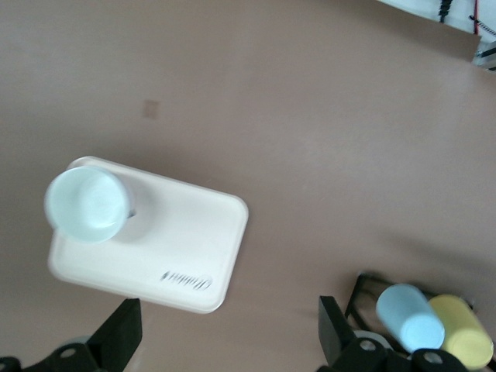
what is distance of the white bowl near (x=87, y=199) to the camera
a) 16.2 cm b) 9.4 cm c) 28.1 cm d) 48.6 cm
d)
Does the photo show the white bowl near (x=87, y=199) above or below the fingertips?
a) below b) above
b)
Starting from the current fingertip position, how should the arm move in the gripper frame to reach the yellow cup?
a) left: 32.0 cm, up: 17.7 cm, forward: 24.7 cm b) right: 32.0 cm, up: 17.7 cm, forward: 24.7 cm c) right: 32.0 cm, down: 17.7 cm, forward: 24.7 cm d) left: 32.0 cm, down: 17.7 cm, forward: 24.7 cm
c)
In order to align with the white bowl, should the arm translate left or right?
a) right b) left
b)
